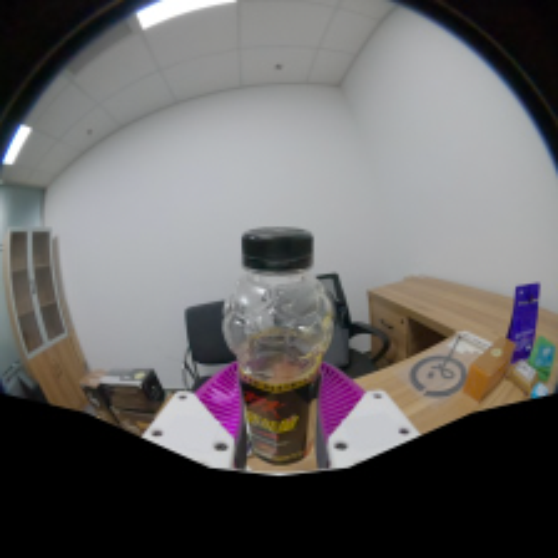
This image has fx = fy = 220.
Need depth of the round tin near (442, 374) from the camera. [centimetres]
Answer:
Approximately 36.8 cm
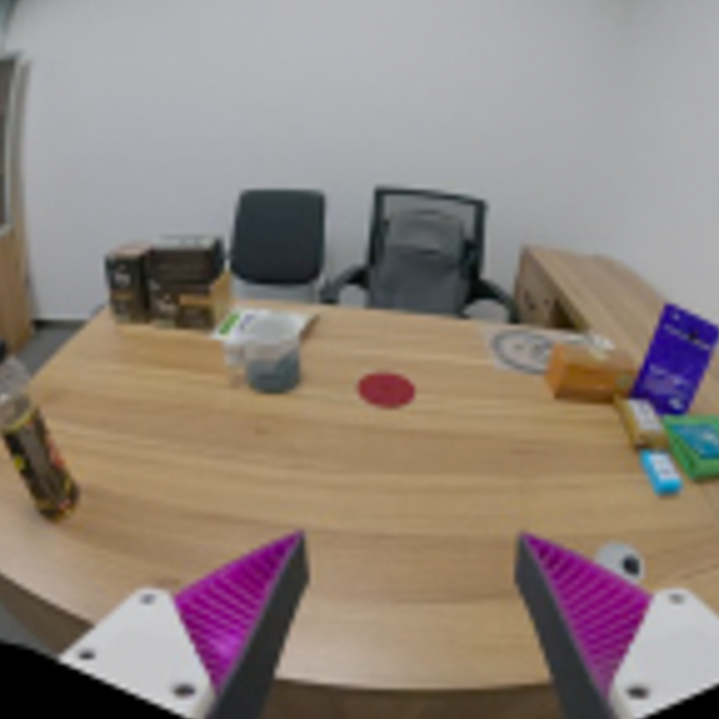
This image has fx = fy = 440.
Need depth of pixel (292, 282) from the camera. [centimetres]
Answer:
Approximately 174.4 cm
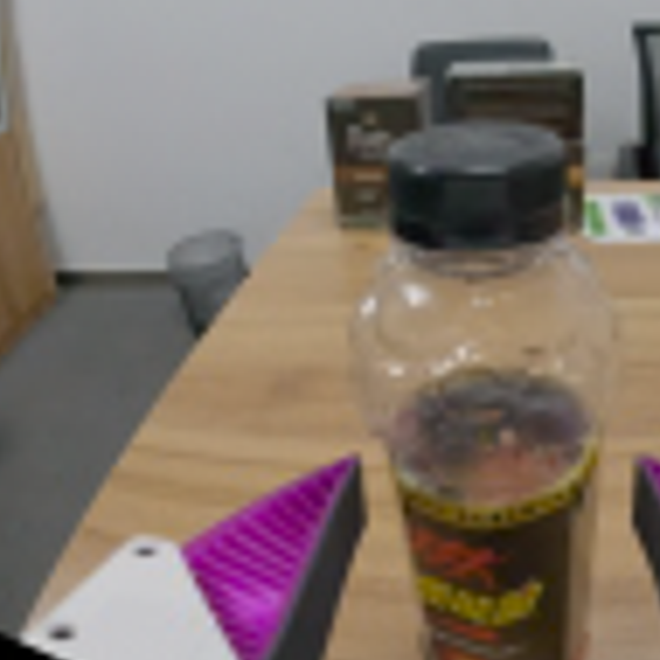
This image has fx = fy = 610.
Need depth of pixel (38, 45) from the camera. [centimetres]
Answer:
Approximately 196.6 cm
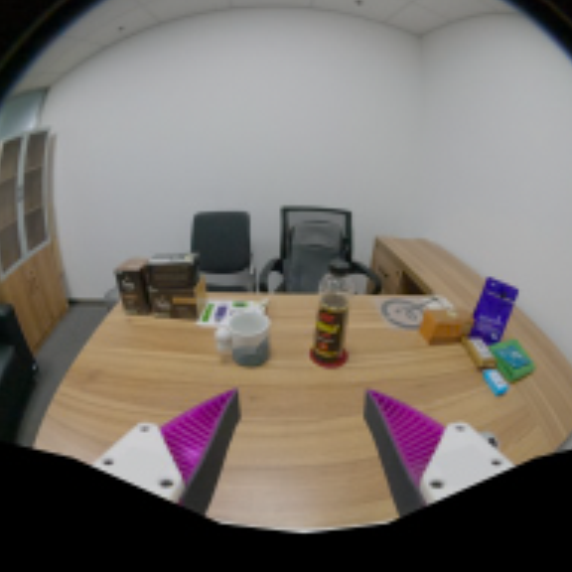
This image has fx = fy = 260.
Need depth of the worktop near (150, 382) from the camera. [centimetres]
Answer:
Approximately 48.1 cm
